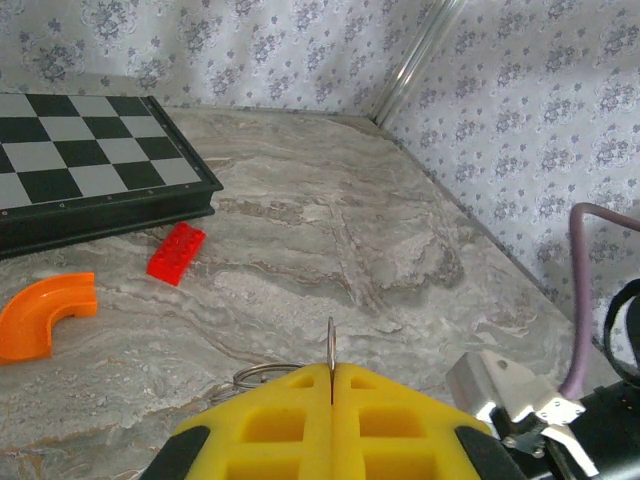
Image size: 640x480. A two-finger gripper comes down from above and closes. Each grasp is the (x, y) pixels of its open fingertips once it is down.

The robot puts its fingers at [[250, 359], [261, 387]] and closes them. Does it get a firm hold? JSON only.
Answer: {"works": true}

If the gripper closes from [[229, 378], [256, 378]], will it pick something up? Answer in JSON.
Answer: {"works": false, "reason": "finger_hits_object"}

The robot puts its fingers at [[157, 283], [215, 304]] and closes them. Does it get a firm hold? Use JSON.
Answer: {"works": false, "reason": "misses"}

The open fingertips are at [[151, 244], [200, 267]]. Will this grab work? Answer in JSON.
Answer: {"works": true}

